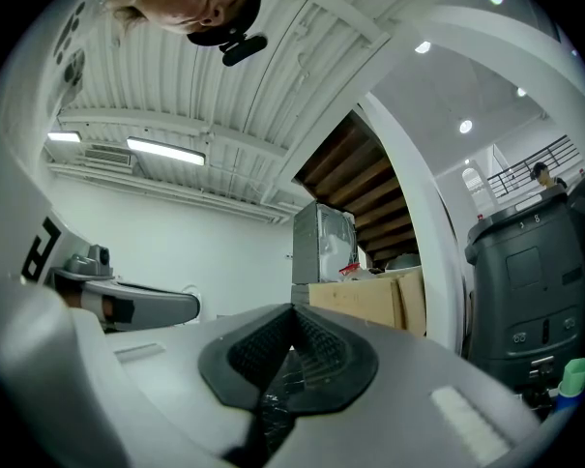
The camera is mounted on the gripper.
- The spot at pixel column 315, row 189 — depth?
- Roughly 7.3 feet from the viewpoint.
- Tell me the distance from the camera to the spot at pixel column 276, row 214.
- Approximately 9.4 feet.
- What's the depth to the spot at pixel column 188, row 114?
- It's 4.1 feet away.
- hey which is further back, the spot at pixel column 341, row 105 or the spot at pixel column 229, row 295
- That would be the spot at pixel column 229, row 295.
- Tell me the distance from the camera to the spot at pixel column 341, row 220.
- Somewhere near 4.9 feet.
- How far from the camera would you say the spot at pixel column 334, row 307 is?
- About 2.0 feet.
